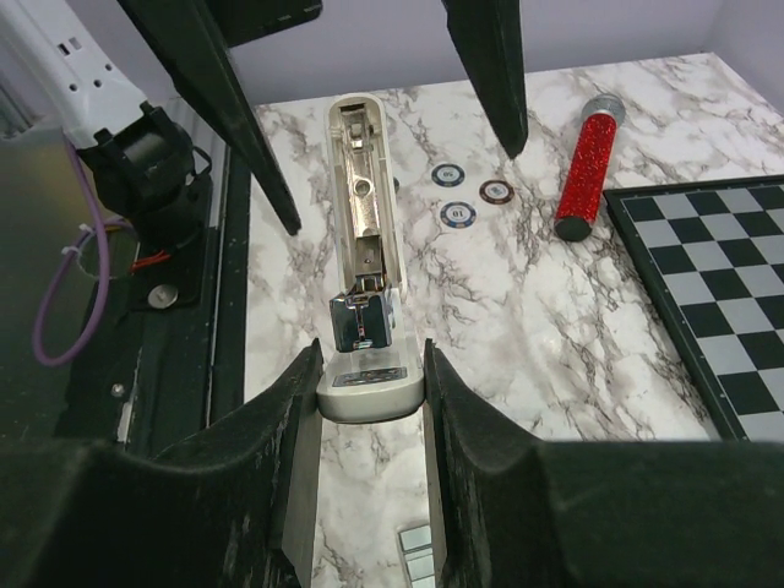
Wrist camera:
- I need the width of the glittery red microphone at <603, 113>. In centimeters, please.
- 3.7 centimeters
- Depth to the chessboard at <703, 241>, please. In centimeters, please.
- 47.9 centimeters
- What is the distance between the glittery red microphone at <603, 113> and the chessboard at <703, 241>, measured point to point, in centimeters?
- 20.3 centimeters
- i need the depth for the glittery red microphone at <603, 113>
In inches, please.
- 22.8 inches
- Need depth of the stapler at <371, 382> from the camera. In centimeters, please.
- 12.2 centimeters
